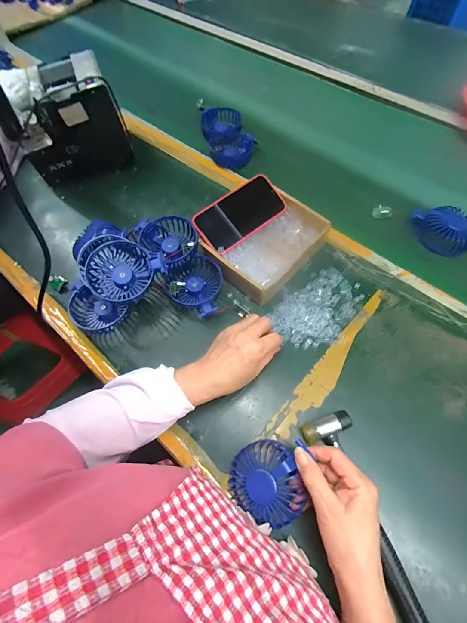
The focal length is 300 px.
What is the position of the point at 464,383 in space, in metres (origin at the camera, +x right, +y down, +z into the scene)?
(0.311, 0.098, 0.399)

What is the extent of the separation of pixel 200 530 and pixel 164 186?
1.897 feet

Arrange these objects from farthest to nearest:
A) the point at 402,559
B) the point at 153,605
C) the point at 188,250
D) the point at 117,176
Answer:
the point at 117,176 > the point at 188,250 > the point at 402,559 > the point at 153,605

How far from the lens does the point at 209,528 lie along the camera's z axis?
0.26 meters

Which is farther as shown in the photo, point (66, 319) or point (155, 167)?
point (155, 167)

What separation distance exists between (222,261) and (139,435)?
26.4 centimetres

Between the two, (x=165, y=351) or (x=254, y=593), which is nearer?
(x=254, y=593)

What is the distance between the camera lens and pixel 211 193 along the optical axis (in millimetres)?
584

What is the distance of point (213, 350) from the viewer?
38.2 cm

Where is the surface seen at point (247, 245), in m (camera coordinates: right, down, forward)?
(0.024, -0.109, 0.487)

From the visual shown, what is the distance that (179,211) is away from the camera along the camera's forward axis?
0.59 m

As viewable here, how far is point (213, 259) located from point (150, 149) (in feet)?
1.11

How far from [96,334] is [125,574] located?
0.34 m

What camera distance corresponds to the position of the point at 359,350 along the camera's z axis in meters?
0.43

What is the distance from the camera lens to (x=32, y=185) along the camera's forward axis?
24.44 inches

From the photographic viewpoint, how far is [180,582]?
0.21 m

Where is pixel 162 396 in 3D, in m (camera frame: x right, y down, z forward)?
(-0.084, 0.100, 0.350)

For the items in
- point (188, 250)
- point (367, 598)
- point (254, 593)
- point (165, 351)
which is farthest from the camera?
point (165, 351)

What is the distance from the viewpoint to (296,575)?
268 millimetres

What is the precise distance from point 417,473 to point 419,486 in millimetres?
14

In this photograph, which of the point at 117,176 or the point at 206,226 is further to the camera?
the point at 117,176

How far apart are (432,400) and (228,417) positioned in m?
0.27

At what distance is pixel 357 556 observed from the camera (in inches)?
10.44
